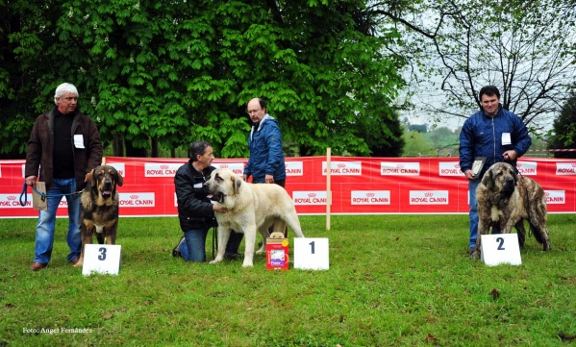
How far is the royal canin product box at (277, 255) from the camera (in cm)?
593.0
